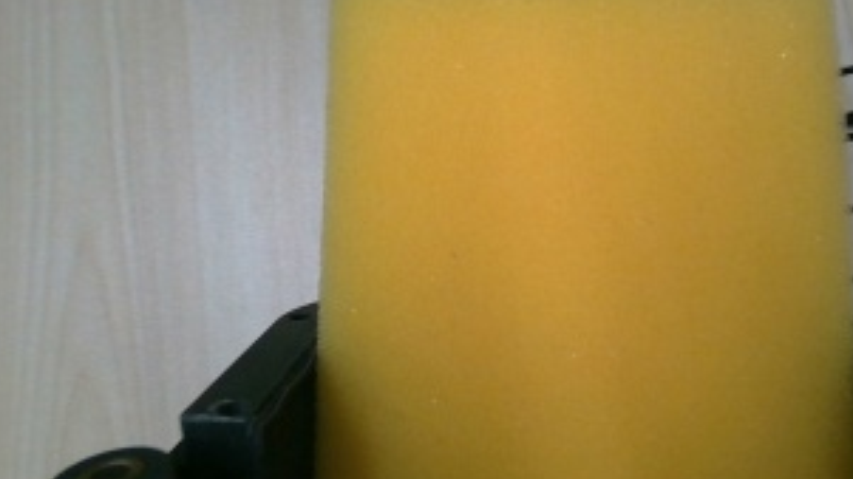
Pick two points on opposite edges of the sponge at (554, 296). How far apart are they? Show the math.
Actual span ≈ 6.0 cm
Endpoints: (321, 296), (851, 296)
Span in pixels = 851 − 321 = 530 px
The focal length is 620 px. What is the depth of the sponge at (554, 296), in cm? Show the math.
Depth = focal length × actual span ÷ span in pixels = 620 × 6.0 ÷ 530 = 7.0 cm
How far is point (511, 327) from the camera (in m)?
0.067
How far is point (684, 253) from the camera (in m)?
0.068
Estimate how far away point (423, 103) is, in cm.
7.0
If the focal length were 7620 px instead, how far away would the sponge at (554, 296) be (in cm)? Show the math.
Depth = focal length × actual span ÷ span in pixels = 7620 × 6.0 ÷ 530 = 86.3 cm
